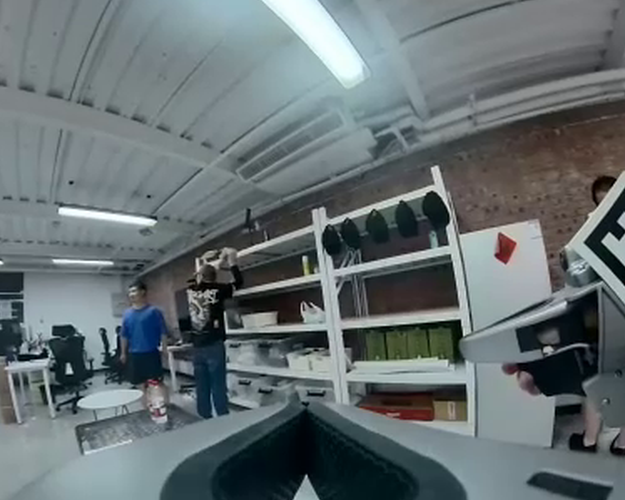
Need the closer of point column 254, row 273 and point column 104, row 144 to the camera.
Options: point column 104, row 144 | point column 254, row 273
point column 104, row 144
Need the closer of point column 181, row 243 and point column 127, row 427 to the camera.
Options: point column 181, row 243 | point column 127, row 427
point column 127, row 427
Need the closer of point column 104, row 310 and point column 507, row 149 to the camera.
Options: point column 507, row 149 | point column 104, row 310
point column 507, row 149
I'd like the distance from the camera to point column 273, row 199.
Options: 10.00 metres | 1.88 metres | 3.28 metres | 5.73 metres
3.28 metres
Estimate the distance that separates point column 254, row 273 and point column 181, row 243.
Options: 2.49 metres | 0.78 metres | 1.39 metres | 0.44 metres
2.49 metres
